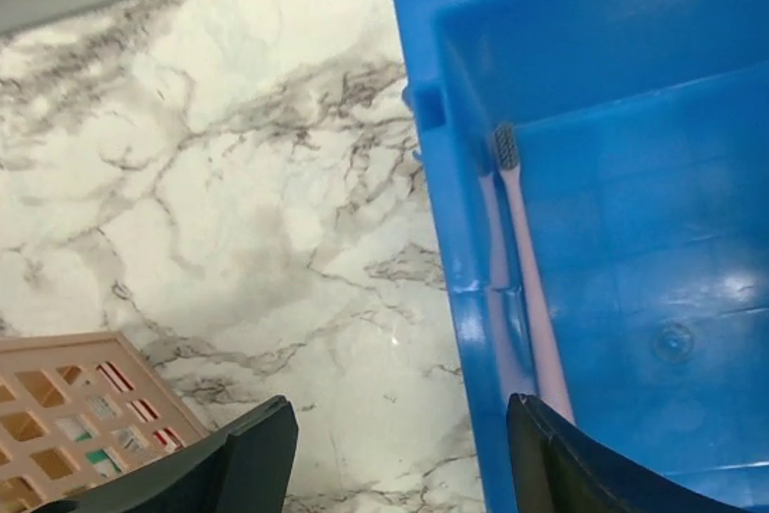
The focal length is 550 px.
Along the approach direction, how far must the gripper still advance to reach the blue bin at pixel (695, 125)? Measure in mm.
About 138 mm.

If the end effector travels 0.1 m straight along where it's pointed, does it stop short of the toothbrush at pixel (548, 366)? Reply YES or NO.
NO

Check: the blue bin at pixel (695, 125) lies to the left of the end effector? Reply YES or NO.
NO

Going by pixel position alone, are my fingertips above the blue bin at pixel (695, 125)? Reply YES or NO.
NO.

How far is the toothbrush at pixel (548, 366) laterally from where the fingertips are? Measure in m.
About 0.063 m to the right.

